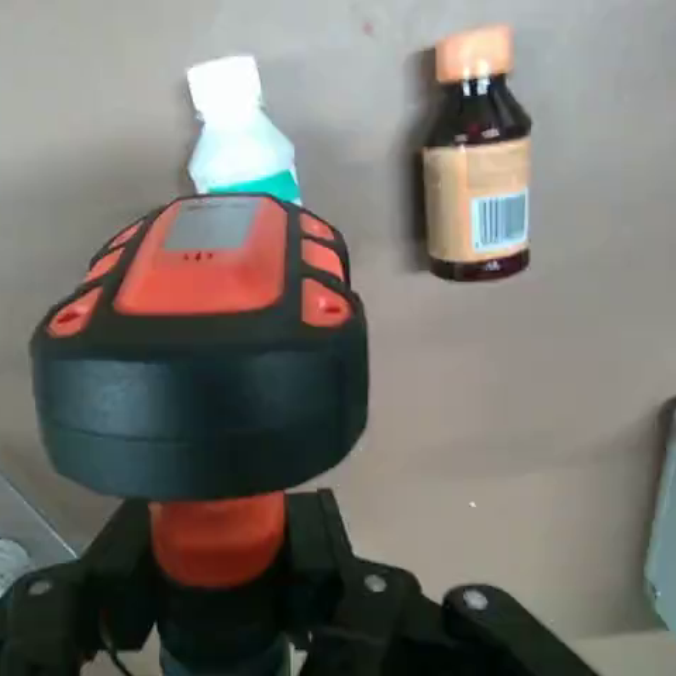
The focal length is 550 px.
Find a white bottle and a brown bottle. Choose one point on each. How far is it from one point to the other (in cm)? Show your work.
White bottle: at (237, 138), depth ≈ 21.9 cm
Brown bottle: at (478, 166), depth ≈ 21.9 cm
Gap in the image plane ≈ 9.8 cm
Depth gap = 21.9 − 21.9 = 0.0 cm
Straight-line distance = √(gap in the image plane² + depth gap²) = √(9.8² + 0.0²) = 9.8 cm
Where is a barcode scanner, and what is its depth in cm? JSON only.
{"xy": [203, 348], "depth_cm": 7.7}
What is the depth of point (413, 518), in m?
0.351
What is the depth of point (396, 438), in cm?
32.4
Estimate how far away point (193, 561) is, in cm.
10.8
